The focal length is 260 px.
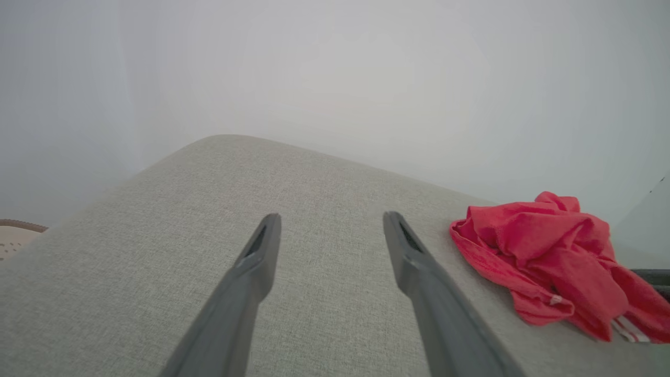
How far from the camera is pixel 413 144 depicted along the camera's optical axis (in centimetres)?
61.2

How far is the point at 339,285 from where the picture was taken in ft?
0.793

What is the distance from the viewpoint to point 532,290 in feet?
0.763

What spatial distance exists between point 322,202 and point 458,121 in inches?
16.20

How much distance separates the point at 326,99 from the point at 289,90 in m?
0.086

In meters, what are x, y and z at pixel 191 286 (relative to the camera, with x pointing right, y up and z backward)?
(-0.119, -0.088, -0.214)

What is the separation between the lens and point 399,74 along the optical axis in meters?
0.542

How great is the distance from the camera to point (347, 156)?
2.117 feet

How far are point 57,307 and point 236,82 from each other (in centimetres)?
53.1

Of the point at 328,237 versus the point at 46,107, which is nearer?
the point at 328,237

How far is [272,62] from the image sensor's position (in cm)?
56.4

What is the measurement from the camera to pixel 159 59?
59.8 cm

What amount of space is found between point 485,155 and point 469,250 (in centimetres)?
40.8

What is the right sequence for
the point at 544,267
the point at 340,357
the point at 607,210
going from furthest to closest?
the point at 607,210 > the point at 544,267 > the point at 340,357

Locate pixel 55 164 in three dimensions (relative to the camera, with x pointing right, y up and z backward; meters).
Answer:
(-0.619, 0.040, -0.546)

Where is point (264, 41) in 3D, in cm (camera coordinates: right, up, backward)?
(-14.8, 30.0, -54.5)

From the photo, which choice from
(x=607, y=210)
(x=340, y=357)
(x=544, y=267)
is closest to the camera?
(x=340, y=357)

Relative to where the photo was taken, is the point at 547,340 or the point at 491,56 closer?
the point at 547,340

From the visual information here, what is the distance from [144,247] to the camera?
0.769 feet

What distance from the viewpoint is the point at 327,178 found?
40.2 cm

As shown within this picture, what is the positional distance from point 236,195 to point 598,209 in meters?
0.875

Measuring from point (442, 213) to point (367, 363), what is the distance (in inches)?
9.49

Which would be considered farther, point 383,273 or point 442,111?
point 442,111
